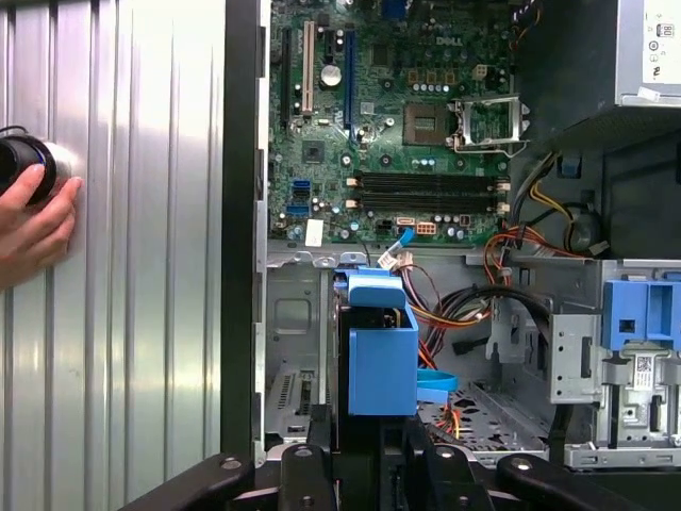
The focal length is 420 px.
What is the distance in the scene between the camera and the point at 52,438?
41.9 centimetres

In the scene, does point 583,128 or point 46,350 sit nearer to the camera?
point 583,128

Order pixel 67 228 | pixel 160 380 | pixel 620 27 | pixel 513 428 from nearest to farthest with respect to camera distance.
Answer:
pixel 620 27 < pixel 513 428 < pixel 67 228 < pixel 160 380

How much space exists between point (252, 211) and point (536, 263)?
0.810 feet

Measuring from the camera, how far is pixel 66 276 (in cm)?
41.7

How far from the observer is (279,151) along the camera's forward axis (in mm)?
406

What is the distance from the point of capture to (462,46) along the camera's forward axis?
1.354 feet

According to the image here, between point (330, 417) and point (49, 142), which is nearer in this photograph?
point (330, 417)

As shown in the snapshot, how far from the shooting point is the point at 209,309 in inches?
16.80

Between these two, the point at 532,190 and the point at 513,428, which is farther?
the point at 532,190

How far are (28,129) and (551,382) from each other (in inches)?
20.28

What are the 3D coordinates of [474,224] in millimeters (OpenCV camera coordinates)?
(133, -37, 419)

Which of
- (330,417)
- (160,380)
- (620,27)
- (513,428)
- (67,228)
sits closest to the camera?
(330,417)

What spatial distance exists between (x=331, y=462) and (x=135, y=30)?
0.462 meters

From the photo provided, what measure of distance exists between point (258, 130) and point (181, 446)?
1.116 ft

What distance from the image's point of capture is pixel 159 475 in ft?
1.408

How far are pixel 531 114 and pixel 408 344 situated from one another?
1.155ft

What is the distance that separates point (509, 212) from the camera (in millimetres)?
418

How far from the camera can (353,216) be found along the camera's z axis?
1.345 feet

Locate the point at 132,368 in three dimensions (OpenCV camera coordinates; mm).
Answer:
(-211, 109, 424)

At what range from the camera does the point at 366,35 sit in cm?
40.8

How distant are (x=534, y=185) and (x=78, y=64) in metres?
0.465

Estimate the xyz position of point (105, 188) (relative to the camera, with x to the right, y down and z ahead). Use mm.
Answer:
(-235, -72, 418)
